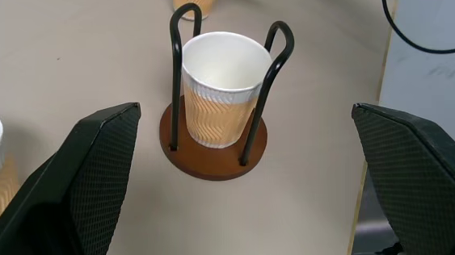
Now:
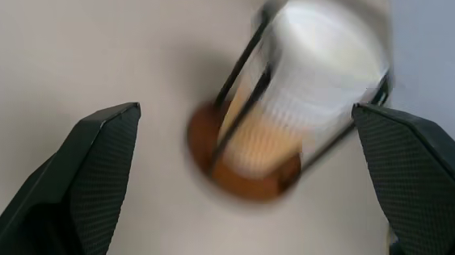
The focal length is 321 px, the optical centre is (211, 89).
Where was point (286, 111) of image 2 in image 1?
[211, 94]
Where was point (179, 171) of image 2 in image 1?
[153, 160]
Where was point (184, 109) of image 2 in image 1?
[162, 110]
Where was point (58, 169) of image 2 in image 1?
on the gripper
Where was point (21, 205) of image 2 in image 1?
on the gripper
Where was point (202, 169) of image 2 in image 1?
[171, 157]
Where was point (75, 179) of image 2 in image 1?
on the gripper
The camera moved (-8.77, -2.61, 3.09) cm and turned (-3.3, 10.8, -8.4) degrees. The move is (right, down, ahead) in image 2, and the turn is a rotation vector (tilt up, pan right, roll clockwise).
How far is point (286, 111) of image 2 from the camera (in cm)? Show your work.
Same point in image 1: (211, 94)
Lens distortion: small
With the camera's turn undone = (211, 94) rotated by (3.3, -10.8, 8.4) degrees = (151, 71)
Shift in x = 151 - 286 = -135 px
Pixels from centre = 151 - 211 = -60 px
Depth = (focal length * move right - pixels from centre * move ahead) / shift = (321 * (-8.77) - (-60) * 3.09) / (-135) = (-2815.17 - (-185.4)) / (-135) = -2629.77 / (-135) = 19.5 cm
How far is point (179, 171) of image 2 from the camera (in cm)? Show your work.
Same point in image 1: (153, 160)
Lens distortion: small
With the camera's turn undone = (153, 160) rotated by (3.3, -10.8, 8.4) degrees = (80, 130)
Shift in x = 80 - 179 = -99 px
Pixels from centre = 80 - 211 = -131 px
Depth = (focal length * move right - pixels from centre * move ahead) / shift = (321 * (-8.77) - (-131) * 3.09) / (-99) = (-2815.17 - (-404.79)) / (-99) = -2410.38 / (-99) = 24.3 cm
